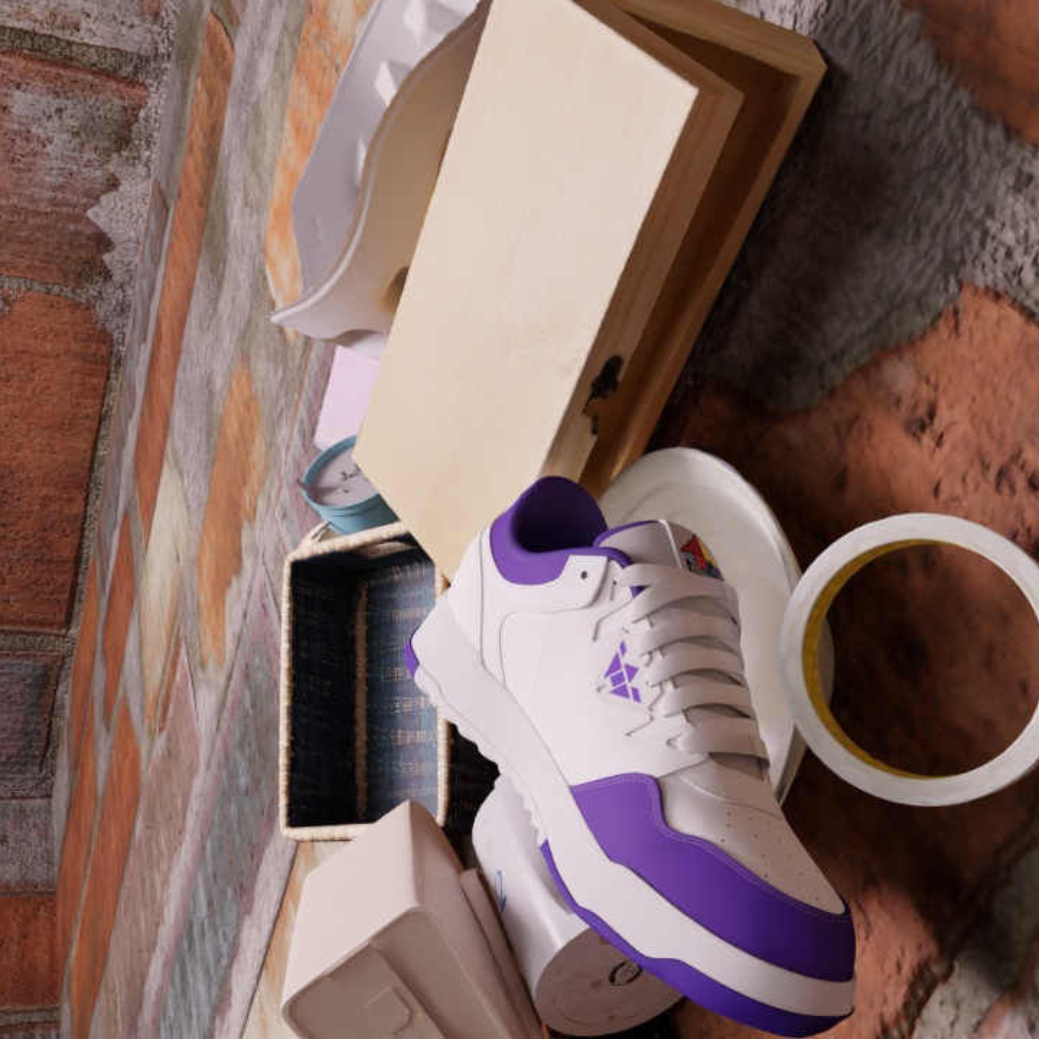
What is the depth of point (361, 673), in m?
0.790
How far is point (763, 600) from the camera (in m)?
0.525
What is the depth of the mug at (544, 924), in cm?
60.6
